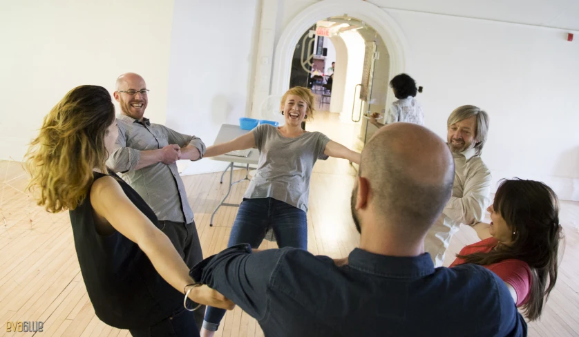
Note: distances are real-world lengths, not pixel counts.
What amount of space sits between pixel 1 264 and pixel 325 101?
15.8 m

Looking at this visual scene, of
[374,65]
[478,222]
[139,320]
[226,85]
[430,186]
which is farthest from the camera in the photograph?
[374,65]

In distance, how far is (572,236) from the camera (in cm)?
595

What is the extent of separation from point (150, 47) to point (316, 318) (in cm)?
561

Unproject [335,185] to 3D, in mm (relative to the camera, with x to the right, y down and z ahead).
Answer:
(660, 243, 7066)

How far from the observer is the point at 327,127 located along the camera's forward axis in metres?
12.3

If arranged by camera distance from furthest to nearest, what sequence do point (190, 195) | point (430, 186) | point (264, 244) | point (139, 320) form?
1. point (190, 195)
2. point (264, 244)
3. point (139, 320)
4. point (430, 186)

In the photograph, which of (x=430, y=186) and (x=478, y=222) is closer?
(x=430, y=186)

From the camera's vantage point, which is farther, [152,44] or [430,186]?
[152,44]

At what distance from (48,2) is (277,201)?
15.8ft

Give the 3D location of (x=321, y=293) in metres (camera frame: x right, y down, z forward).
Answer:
(0.07, 0.26, 1.01)

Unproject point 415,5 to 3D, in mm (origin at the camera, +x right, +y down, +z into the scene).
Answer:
(1881, -2427, 7332)

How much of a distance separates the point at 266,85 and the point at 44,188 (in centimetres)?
584

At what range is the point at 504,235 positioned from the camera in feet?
5.76

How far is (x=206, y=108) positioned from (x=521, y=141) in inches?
195

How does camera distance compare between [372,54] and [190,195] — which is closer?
[190,195]

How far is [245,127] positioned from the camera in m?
5.68

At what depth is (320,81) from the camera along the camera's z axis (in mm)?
20234

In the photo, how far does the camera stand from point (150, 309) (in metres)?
1.65

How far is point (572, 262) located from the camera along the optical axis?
16.6 feet

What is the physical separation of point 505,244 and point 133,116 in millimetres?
1998

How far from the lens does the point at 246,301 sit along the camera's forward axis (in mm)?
1100

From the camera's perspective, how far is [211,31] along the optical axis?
21.0 ft
